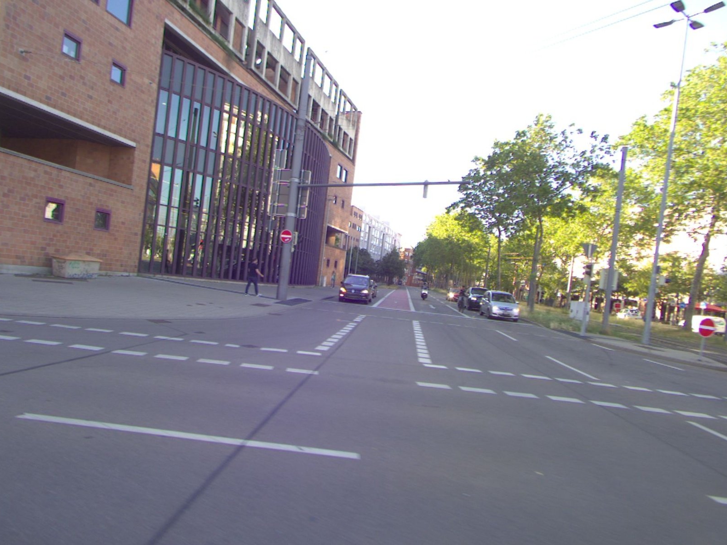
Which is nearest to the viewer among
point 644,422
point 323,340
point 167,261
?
point 644,422

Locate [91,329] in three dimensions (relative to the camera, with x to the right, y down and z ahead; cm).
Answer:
(-566, 115, 900)

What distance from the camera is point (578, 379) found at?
972cm

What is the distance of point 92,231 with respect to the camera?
65.6 ft

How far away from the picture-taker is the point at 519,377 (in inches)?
350

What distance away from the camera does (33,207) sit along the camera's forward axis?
17.3 meters

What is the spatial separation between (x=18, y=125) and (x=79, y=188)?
410 centimetres

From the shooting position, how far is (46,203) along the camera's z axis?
58.3ft

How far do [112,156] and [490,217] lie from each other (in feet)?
116

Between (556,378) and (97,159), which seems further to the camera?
(97,159)

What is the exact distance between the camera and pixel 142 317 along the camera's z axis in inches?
453

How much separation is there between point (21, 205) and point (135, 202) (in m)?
5.71

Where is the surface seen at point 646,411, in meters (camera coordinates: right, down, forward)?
(4.43, 2.11, 7.24)

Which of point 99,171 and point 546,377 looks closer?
point 546,377

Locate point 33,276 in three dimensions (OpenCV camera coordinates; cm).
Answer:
(-1342, 14, 1754)

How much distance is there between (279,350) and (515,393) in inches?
178

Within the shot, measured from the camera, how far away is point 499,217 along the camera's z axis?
38.2 m

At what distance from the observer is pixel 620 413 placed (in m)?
6.83

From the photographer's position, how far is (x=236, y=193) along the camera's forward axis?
89.8 ft

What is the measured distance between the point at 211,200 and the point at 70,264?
9625 mm

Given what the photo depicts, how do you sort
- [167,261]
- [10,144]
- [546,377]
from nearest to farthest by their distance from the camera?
[546,377] → [10,144] → [167,261]

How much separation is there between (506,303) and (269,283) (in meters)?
15.3
